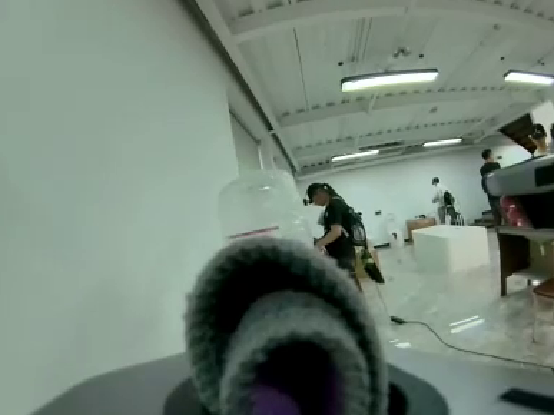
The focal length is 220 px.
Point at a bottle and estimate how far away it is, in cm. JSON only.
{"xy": [264, 199], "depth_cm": 57.8}
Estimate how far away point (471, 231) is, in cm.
272.7
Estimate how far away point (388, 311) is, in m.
2.20
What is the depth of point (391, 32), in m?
1.62
